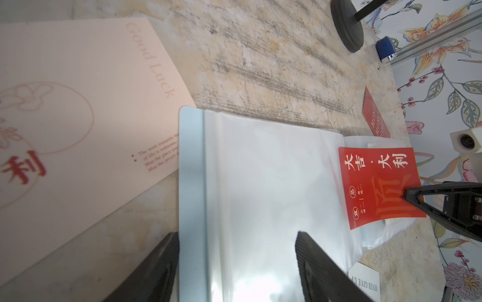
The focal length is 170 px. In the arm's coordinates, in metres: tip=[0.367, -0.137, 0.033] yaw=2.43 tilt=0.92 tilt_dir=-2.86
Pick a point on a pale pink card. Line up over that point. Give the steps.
Pale pink card: at (94, 93)
Spot straight below the gripper: (222, 236)
Error right in the image ≈ -0.076 m
Error up in the image ≈ 0.073 m
Image right, in the arm's axes = (cos(yaw), sin(yaw)) = (cos(2.43), sin(2.43)) = (-0.757, 0.653)
Image up, in the arm's axes = (-sin(yaw), cos(yaw)) = (-0.653, -0.757)
Move = error right × image right + error up × image up = -0.076 × (-0.757, 0.653) + 0.073 × (-0.653, -0.757) = (0.010, -0.105) m
Goal = tip + move = (0.367, -0.137) + (0.010, -0.105) = (0.377, -0.242) m
Distance to move = √(0.010² + (-0.105)²) = 0.105 m
Already lined up (within 0.02 m)? 0.105 ≥ 0.02, so no
